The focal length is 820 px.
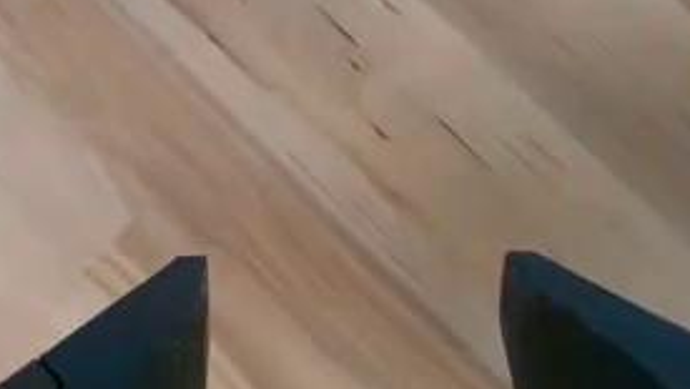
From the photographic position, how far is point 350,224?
0.728ft

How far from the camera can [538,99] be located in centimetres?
21.9

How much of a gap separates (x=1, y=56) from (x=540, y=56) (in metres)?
0.149

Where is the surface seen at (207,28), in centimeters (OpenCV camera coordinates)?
(-3.8, -4.6, 22.0)

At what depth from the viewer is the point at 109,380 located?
7.1 centimetres

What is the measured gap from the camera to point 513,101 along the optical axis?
21.9cm

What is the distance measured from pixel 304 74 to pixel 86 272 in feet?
0.269

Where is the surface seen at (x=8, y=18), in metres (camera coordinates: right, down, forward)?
(-0.095, -0.050, 0.220)

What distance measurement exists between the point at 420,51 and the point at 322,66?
27 mm

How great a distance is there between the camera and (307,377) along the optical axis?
0.224 m

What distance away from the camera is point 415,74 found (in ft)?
0.720

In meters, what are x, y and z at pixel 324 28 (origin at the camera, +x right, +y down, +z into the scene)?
(-0.006, -0.045, 0.219)

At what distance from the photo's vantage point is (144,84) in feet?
0.725

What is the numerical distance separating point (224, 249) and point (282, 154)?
0.031 metres

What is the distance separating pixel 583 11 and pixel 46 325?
170 mm

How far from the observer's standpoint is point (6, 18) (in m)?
0.220

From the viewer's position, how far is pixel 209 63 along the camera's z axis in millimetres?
220

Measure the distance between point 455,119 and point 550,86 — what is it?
26mm
